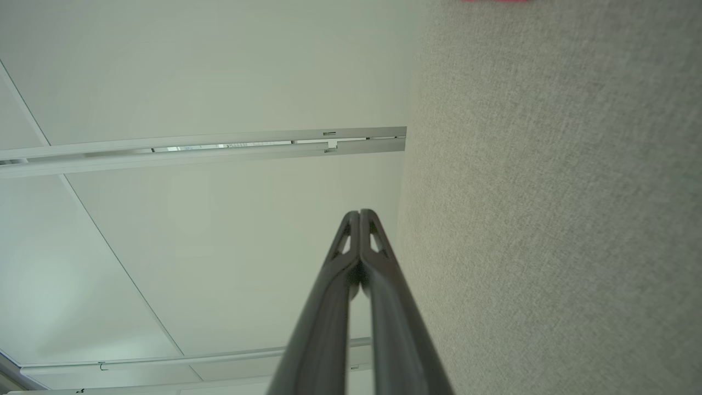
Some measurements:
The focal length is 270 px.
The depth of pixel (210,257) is 90.7 cm.
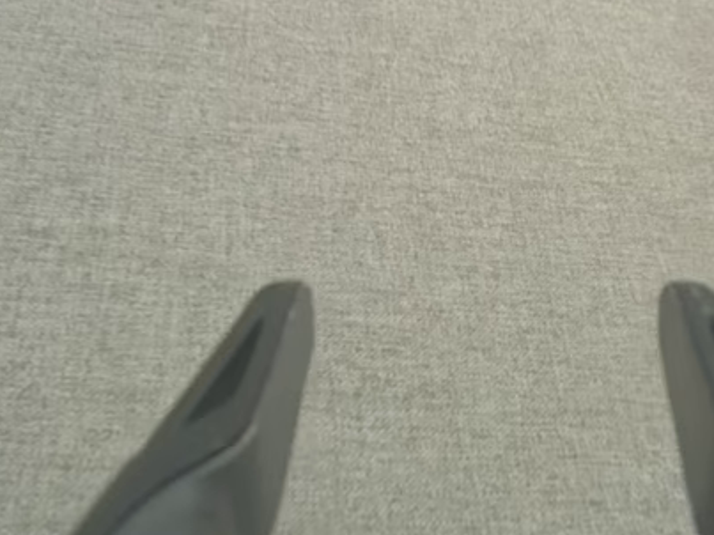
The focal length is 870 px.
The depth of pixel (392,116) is 23.1 cm.
